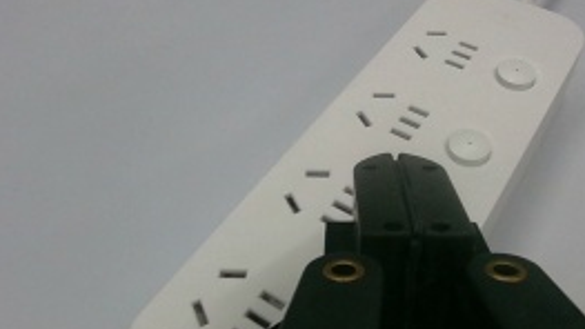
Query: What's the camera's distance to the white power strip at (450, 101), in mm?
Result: 173
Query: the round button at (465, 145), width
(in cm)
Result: 1.4
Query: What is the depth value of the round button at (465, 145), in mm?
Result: 159
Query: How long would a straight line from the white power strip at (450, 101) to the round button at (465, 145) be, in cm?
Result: 2.3
